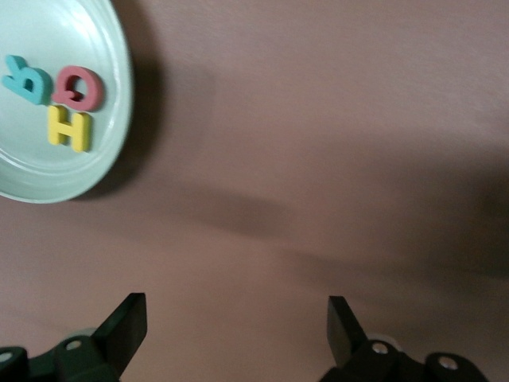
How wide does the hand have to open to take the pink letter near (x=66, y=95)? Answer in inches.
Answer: Around 1.4 in.
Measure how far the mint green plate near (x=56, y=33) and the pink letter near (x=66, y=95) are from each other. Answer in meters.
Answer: Around 0.044 m.
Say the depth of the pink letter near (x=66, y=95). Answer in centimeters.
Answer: Around 22.9 cm.
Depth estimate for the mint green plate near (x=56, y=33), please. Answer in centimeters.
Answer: Around 22.3 cm.
